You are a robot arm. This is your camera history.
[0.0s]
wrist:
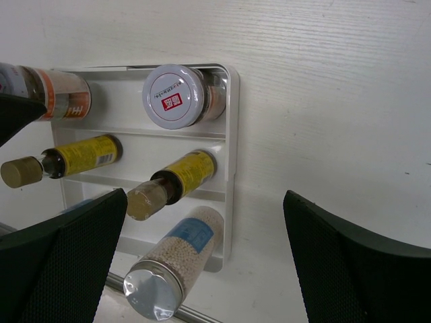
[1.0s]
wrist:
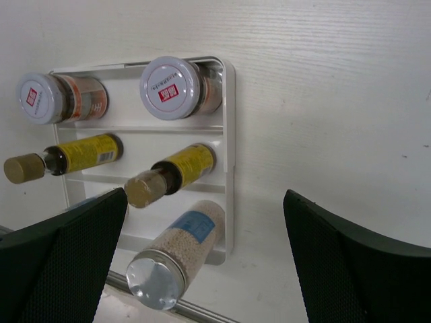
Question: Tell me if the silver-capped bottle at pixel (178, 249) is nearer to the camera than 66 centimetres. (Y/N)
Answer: Y

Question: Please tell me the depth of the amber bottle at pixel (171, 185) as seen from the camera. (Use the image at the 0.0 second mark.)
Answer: 25.7 centimetres

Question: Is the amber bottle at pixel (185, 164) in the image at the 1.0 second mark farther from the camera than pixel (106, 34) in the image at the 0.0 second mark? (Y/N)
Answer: N

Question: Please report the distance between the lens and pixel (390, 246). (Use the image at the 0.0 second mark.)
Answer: 7.3 centimetres

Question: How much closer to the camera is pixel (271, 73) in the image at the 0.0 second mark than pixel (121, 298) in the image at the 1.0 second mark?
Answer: 17.1 centimetres

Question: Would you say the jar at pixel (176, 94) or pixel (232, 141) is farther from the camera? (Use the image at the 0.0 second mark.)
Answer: Pixel (232, 141)

